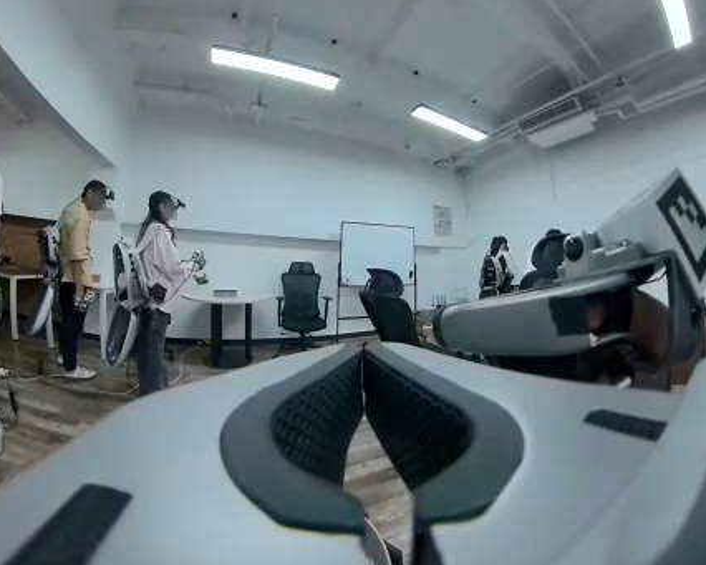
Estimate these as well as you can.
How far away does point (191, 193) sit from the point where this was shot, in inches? 100.6 inches
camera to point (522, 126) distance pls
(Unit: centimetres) 231.8 centimetres
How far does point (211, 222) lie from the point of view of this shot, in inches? 106.2 inches
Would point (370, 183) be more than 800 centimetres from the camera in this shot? No
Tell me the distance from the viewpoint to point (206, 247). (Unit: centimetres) 273.6 centimetres
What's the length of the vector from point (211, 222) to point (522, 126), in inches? 158.4 inches
